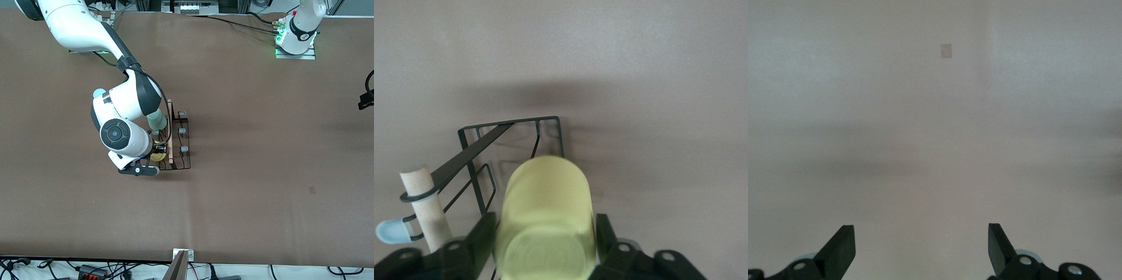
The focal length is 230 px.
Along its own axes, the gripper should go toward the rod at (430, 220) by six centimetres to the left and two centimetres up.
In the wrist camera frame, the gripper points at the yellow cup at (546, 210) by going up.
In this image, the depth of the yellow cup at (546, 210) is roughly thirteen centimetres.
The rod at (430, 220) lies at roughly thirteen centimetres from the camera.
